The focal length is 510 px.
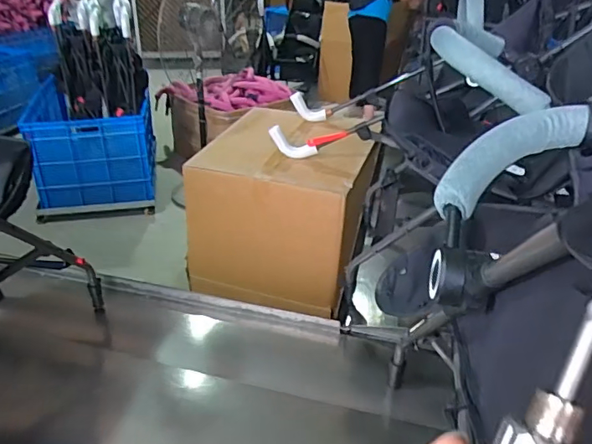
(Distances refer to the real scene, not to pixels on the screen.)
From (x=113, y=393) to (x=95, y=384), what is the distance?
48 millimetres

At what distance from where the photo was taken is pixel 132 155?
8.802ft

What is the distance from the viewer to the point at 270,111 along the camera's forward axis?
2.11 meters

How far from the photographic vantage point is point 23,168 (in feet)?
2.94

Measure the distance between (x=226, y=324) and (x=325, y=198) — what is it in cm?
63.6

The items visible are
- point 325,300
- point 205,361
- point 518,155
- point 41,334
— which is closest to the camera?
point 518,155

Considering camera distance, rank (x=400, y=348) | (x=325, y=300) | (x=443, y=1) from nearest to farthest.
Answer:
(x=400, y=348) < (x=325, y=300) < (x=443, y=1)

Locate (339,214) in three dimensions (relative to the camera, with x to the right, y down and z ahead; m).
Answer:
(0.136, -0.022, 1.641)

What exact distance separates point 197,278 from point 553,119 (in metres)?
1.50

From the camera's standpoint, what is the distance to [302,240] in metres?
1.71

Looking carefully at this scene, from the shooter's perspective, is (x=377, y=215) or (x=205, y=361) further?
(x=377, y=215)

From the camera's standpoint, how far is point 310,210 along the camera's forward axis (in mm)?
1655

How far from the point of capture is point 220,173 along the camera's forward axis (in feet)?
5.39

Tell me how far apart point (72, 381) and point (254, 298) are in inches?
32.97

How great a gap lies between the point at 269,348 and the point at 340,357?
0.525 ft

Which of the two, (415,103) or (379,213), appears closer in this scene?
(415,103)

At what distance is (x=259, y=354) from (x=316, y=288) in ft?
2.21

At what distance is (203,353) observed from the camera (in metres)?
1.10

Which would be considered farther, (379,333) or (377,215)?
(377,215)

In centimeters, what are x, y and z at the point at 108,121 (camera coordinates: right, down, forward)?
(-102.5, -55.2, 268.3)

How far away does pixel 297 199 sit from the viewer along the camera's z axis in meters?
1.65

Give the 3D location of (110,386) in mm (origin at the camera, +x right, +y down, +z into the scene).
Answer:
(-424, 377, 1116)

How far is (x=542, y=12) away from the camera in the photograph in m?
1.47
